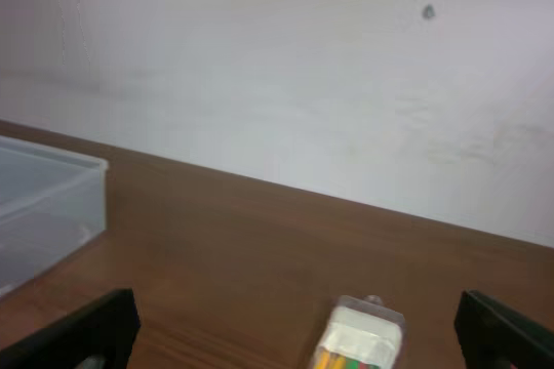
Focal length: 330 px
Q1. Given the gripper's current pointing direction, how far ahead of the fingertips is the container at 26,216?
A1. 20.6 centimetres

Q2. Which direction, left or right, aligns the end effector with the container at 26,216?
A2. left

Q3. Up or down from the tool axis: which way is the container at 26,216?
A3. down

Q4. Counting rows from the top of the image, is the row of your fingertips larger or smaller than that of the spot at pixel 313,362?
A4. smaller

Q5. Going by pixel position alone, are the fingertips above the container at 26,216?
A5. no

